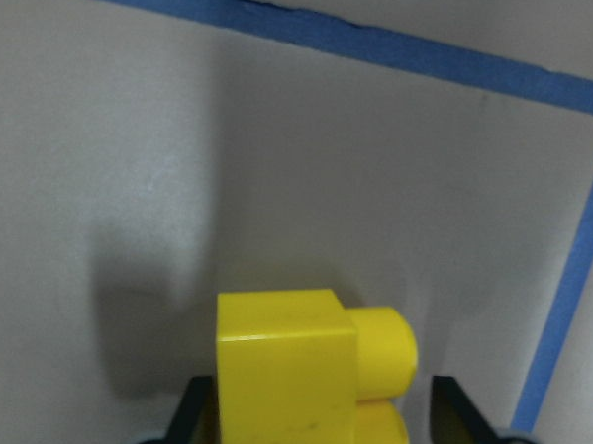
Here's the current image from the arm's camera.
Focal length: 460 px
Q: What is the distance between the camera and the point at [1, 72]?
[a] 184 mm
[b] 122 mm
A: b
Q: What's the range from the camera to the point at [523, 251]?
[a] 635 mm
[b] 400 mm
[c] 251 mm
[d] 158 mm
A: d
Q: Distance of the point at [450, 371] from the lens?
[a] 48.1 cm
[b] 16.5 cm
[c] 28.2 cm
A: b
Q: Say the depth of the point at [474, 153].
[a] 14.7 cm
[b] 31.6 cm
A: a
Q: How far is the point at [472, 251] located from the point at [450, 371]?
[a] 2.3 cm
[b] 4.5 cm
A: b
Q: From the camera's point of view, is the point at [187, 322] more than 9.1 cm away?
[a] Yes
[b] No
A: a
